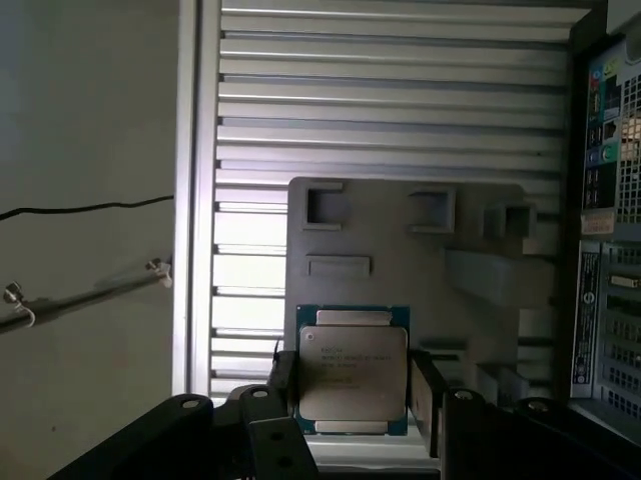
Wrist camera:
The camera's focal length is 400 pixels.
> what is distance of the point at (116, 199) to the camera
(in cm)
Approximately 119.5 centimetres
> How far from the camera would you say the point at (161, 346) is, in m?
Approximately 1.214 metres
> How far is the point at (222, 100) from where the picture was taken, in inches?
Approximately 14.4 inches
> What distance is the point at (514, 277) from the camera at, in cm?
Approximately 22.5 centimetres
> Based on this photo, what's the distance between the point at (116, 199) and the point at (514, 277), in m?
Approximately 1.225 metres
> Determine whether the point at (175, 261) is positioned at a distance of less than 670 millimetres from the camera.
Yes
